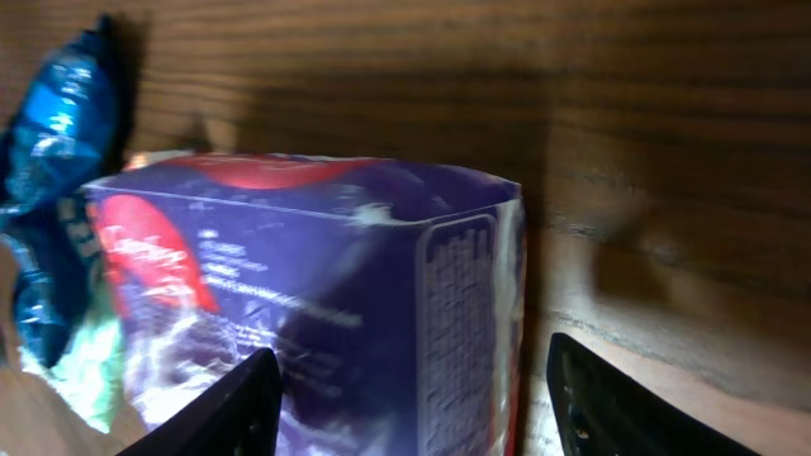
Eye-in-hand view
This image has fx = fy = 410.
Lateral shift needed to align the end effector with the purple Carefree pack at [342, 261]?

left by 1.1 cm

